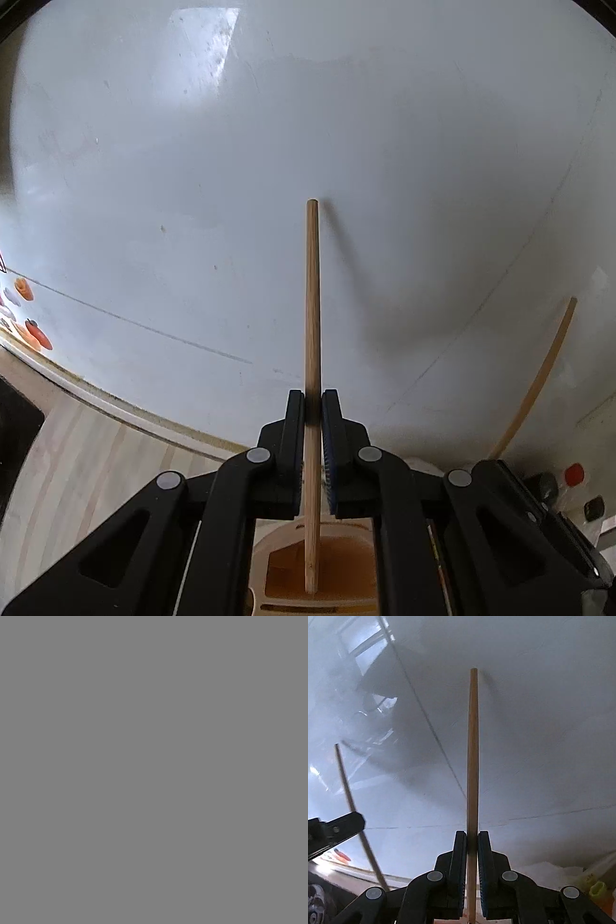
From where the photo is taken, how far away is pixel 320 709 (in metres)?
0.180

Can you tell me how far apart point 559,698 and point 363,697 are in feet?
0.557

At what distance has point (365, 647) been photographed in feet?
0.438

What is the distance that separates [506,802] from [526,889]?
0.135m

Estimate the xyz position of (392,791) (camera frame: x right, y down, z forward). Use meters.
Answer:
(-0.084, 0.024, 0.226)

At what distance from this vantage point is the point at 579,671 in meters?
0.110

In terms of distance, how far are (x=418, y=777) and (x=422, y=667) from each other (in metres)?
0.111

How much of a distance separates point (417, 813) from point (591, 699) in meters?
0.222

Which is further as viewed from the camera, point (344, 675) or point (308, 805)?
point (308, 805)

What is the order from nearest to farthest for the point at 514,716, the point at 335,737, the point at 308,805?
the point at 514,716
the point at 335,737
the point at 308,805

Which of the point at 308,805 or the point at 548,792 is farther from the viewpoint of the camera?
the point at 308,805

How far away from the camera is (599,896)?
166 mm

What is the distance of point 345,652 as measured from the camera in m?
0.138

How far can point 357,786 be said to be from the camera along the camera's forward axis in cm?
23.8

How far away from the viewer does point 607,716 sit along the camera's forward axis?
4.72 inches

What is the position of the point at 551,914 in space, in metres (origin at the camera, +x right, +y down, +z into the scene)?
(0.032, 0.053, 0.052)

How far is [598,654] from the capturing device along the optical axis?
0.097 m

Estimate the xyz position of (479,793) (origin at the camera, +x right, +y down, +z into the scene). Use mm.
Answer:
(18, 24, 196)

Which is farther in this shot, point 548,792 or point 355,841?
point 355,841

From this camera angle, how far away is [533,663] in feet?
0.385

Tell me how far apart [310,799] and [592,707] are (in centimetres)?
45.5

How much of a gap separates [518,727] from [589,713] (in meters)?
0.059

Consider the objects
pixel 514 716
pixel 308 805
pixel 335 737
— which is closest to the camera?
pixel 514 716
